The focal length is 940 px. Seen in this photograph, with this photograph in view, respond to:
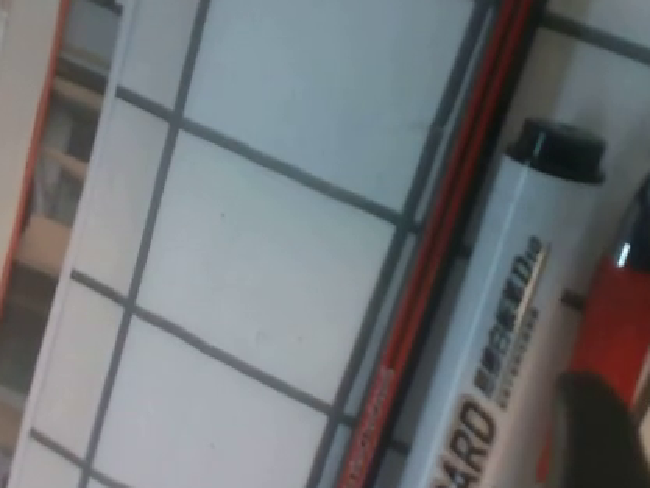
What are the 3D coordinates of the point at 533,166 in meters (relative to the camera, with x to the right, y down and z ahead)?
(0.031, -0.012, 0.141)

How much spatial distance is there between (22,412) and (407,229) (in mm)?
103

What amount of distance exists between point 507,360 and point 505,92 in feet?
0.143

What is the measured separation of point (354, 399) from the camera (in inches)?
6.99

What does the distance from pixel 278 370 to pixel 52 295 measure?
0.055m

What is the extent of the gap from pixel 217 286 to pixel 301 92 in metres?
0.042

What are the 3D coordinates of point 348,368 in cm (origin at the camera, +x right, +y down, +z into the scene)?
(0.4, 2.4, 17.7)

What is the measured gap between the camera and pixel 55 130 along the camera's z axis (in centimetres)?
19.7

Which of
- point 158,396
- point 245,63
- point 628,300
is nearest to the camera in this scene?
point 628,300

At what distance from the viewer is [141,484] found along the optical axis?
0.674ft

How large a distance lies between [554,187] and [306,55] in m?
0.054

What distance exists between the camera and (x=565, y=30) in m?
0.147

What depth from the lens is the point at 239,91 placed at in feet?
0.578

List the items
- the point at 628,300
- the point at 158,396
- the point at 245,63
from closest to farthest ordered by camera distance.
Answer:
1. the point at 628,300
2. the point at 245,63
3. the point at 158,396

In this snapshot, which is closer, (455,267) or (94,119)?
(455,267)

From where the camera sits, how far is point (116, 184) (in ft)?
0.633

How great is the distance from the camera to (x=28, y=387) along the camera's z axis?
0.697ft

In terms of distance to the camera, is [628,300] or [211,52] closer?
[628,300]

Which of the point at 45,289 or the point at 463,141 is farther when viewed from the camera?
the point at 45,289

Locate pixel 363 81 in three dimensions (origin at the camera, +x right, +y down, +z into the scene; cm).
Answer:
(0.7, -2.8, 16.5)

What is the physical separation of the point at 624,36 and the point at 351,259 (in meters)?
0.061

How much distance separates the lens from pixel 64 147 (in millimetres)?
197

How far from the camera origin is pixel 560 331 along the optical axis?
15.6 cm
